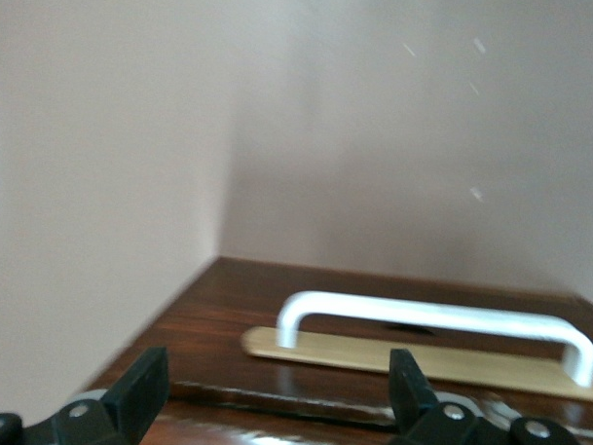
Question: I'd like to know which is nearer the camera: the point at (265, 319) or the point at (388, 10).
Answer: point at (265, 319)

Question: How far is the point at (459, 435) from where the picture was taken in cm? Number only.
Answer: 9.3

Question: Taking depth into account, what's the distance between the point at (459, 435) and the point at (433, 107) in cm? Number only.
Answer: 27.9

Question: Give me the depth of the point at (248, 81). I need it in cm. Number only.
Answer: 33.1

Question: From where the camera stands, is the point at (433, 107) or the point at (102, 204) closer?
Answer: point at (433, 107)

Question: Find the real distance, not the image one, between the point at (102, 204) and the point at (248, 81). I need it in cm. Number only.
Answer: 19.2

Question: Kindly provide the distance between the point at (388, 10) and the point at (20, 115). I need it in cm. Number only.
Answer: 35.3

